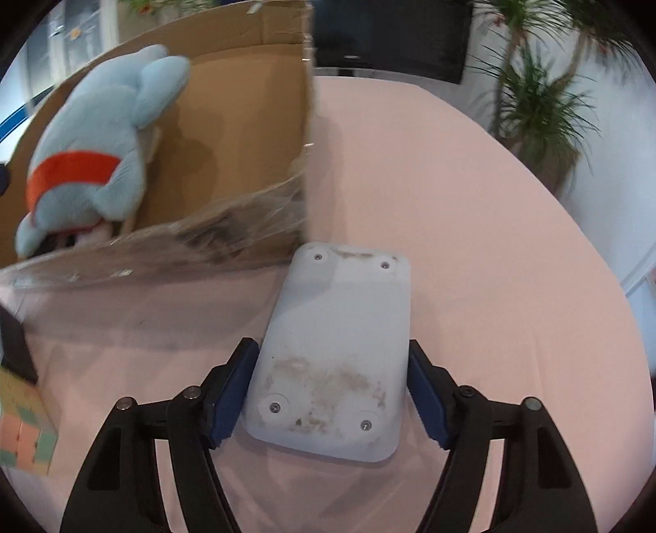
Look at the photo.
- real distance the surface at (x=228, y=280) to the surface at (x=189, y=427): 5 inches.
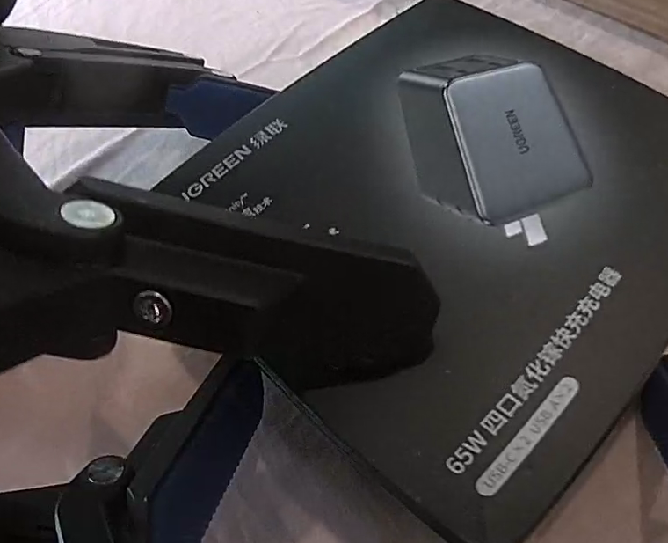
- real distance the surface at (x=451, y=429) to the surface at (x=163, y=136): 6 inches.
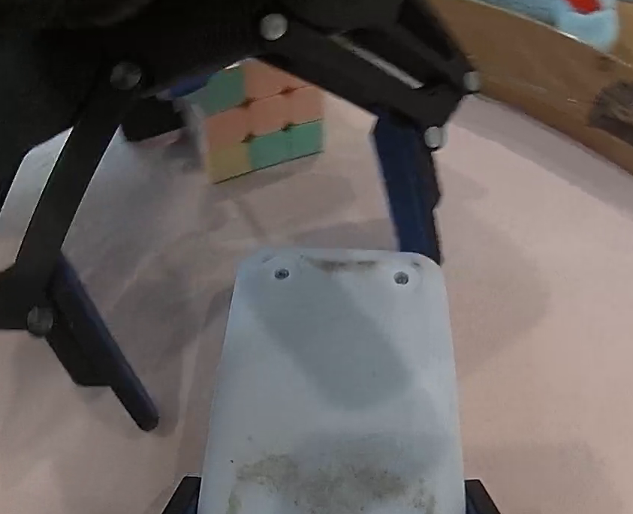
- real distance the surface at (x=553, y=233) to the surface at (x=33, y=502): 9 inches.
